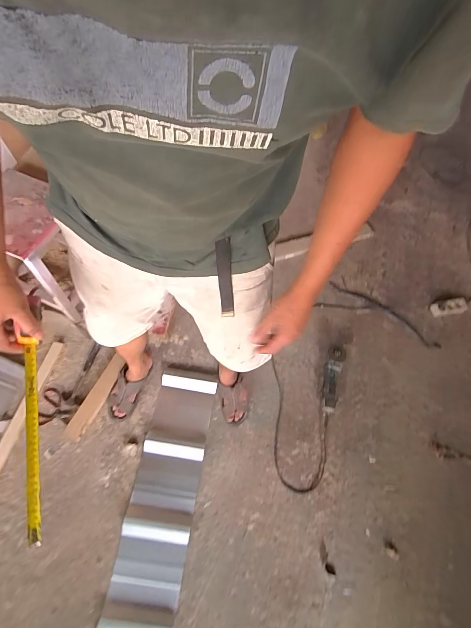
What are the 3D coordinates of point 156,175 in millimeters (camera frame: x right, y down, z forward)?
(-70, -123, 288)

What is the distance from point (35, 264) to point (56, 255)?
19.22 inches

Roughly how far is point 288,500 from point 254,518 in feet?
0.446

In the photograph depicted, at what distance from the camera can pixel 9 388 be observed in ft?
4.197

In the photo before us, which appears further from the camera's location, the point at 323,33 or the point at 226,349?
the point at 226,349

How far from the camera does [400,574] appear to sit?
1.113 meters

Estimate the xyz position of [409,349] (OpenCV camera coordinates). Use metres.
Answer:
(0.812, 0.167, 1.519)

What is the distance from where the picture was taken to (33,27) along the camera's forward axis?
0.167 metres

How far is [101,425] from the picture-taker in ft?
4.138

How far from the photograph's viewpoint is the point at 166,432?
125.7 cm

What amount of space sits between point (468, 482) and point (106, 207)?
1.581 m

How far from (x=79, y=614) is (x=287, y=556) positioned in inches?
26.95

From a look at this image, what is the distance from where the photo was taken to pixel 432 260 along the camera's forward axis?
1.778 m

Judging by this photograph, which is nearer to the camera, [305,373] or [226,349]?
[226,349]

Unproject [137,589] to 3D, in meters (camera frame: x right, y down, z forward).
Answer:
(-0.315, 0.883, 1.041)

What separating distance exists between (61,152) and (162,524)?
1.214 m

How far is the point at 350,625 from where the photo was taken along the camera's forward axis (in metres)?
1.044

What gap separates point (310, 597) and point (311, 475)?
1.186ft

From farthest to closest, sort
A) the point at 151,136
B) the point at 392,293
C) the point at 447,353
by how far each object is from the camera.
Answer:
1. the point at 392,293
2. the point at 447,353
3. the point at 151,136

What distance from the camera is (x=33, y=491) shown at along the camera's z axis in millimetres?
515

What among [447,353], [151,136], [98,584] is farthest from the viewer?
[447,353]

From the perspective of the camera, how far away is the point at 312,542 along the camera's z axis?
1131mm

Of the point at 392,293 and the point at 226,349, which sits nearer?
the point at 226,349
